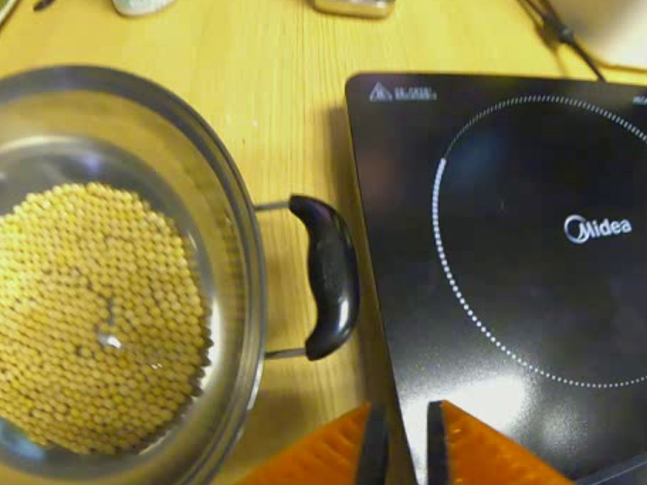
(1) How do the point at column 572, row 328 and the point at column 589, row 95 compare, which is closer to the camera?
Solution: The point at column 572, row 328 is nearer the lens.
(2) Work out how far the point at column 589, row 95 is from the point at column 382, row 190.
Solution: Best guess: 17.3 centimetres.
(3) The point at column 572, row 328 and the point at column 389, row 145: distance?
Solution: 14.5 centimetres
(4) What is the distance between the camera and the point at column 382, row 190?
Solution: It's roughly 22.7 centimetres from the lens.
